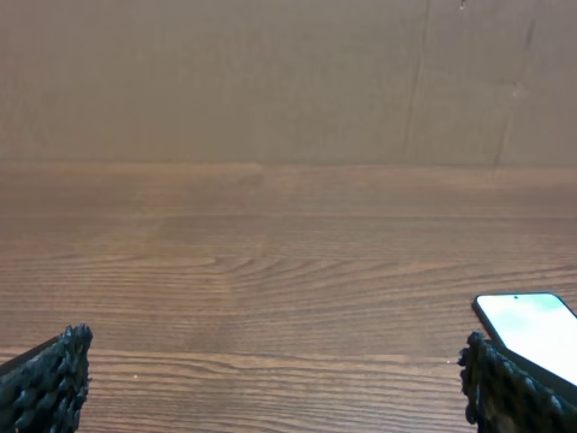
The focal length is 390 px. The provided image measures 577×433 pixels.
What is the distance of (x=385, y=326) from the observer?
0.324 meters

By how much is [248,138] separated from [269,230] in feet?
0.689

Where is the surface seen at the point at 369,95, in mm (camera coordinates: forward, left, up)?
(569, -118, 176)

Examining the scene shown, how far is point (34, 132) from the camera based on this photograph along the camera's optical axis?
23.97 inches

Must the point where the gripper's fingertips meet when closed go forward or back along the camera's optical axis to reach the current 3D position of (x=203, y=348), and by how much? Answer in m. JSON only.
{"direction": "forward", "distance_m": 0.210}

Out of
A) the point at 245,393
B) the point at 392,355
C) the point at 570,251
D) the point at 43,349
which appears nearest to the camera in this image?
the point at 43,349

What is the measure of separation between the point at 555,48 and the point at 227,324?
1.853 ft

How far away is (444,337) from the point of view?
31.4 centimetres

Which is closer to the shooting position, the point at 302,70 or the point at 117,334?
the point at 117,334

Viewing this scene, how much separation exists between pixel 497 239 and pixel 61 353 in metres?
0.447

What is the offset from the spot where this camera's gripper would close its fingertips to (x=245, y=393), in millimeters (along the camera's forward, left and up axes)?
(175, 27, -89)

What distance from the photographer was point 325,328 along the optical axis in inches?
12.64

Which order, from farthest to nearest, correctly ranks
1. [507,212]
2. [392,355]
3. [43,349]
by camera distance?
1. [507,212]
2. [392,355]
3. [43,349]

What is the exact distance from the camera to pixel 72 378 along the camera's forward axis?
0.087m

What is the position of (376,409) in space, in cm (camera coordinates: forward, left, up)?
(26.0, -5.9, -12.9)

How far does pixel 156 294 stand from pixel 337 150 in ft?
1.201

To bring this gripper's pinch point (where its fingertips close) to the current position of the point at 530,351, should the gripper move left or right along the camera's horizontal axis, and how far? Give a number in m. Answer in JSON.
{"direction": "right", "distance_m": 0.183}

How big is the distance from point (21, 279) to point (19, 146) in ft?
1.147

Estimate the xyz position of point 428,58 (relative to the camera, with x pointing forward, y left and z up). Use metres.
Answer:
(0.542, -0.194, 0.219)

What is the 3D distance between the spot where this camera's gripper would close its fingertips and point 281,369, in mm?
208

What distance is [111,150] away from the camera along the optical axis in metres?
0.621

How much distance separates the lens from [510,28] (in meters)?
0.522

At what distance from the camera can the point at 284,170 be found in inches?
23.43

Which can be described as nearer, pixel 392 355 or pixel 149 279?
pixel 392 355

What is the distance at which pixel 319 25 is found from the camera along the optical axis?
524 millimetres

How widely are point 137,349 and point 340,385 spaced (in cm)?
15.8

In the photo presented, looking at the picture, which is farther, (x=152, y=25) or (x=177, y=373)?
(x=152, y=25)
